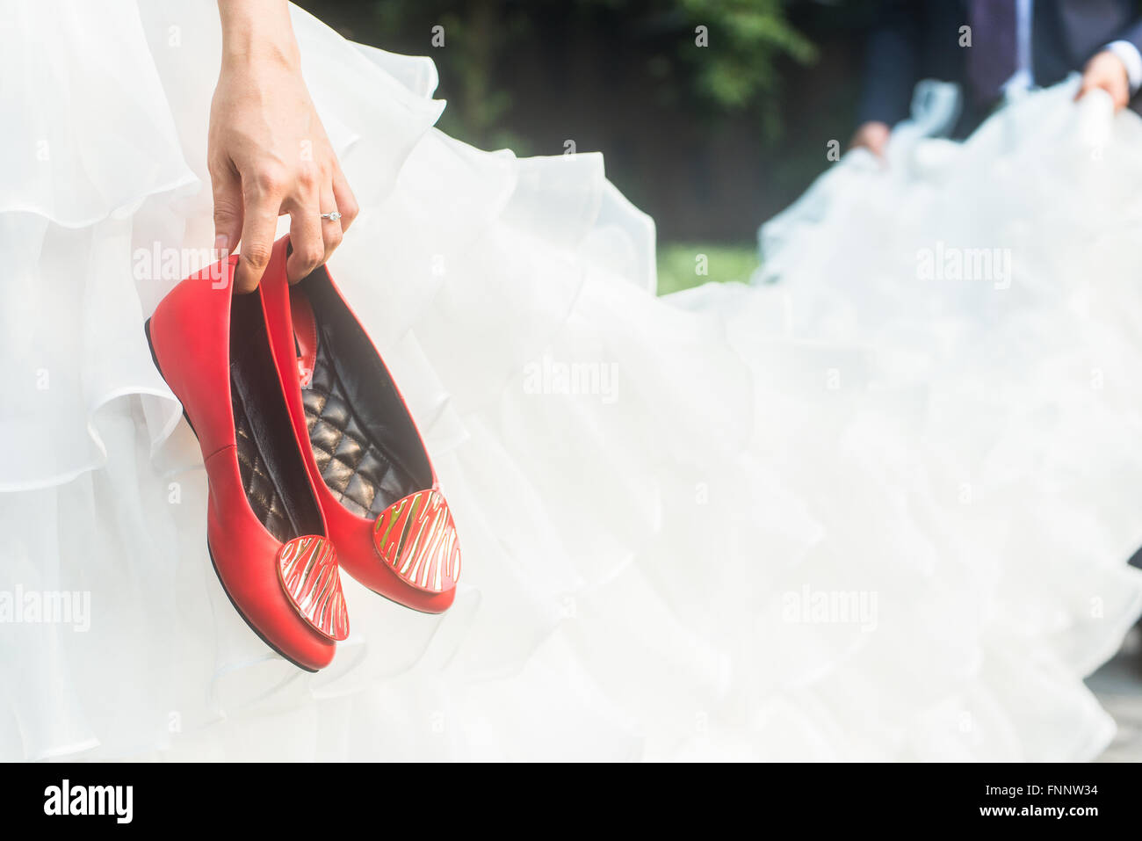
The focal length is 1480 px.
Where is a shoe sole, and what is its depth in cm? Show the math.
Pixel: (208, 539)
Endpoints: (143, 322), (300, 669)
Size in the image = √((300 - 143)² + (669 - 322)²) = 381 px
True size ≈ 22.6 cm
Depth = focal length × true size / size in the image = 1480 × 22.6 / 381 = 87.8 cm
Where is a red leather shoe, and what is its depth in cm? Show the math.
Pixel: (251, 465)
Endpoints: (193, 277), (313, 670)
Size in the image = √((313 - 193)² + (670 - 277)²) = 411 px
True size ≈ 23.9 cm
Depth = focal length × true size / size in the image = 1480 × 23.9 / 411 = 86.1 cm
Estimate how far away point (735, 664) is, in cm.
106.0
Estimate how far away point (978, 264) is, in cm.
135.7
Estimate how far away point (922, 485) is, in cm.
116.9
